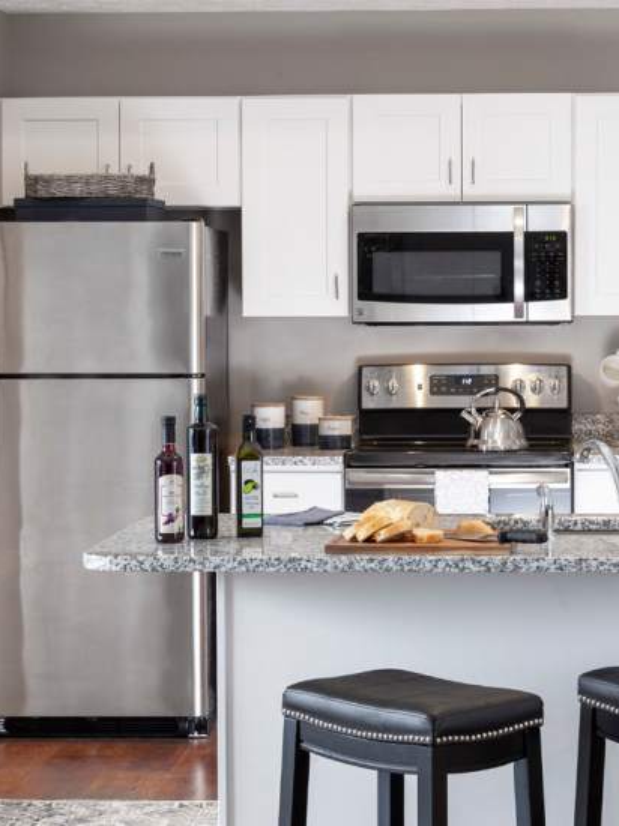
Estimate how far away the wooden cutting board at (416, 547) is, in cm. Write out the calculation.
Edges: (324, 547), (512, 547)
True size ≈ 36.4 cm
Size in the image = 512 - 324 = 188 px
Focal length ≈ 1560 px
Distance from the camera = focal length * true size / size in the image = 1560 * 36.4 / 188 = 302.0 cm
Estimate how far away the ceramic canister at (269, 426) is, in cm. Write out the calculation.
Edges: (269, 402), (269, 449)
True size ≈ 16.7 cm
Size in the image = 449 - 402 = 47 px
Distance from the camera = focal length * true size / size in the image = 1560 * 16.7 / 47 = 554.3 cm
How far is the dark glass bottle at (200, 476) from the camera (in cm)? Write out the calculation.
Edges: (200, 394), (203, 539)
True size ≈ 29.5 cm
Size in the image = sqrt((203 - 200)^2 + (539 - 394)^2) = 145 px
Distance from the camera = focal length * true size / size in the image = 1560 * 29.5 / 145 = 317.4 cm
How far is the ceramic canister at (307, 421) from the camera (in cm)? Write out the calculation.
Edges: (308, 395), (306, 447)
True size ≈ 18.8 cm
Size in the image = sqrt((308 - 306)^2 + (447 - 395)^2) = 52 px
Distance from the camera = focal length * true size / size in the image = 1560 * 18.8 / 52 = 564.0 cm
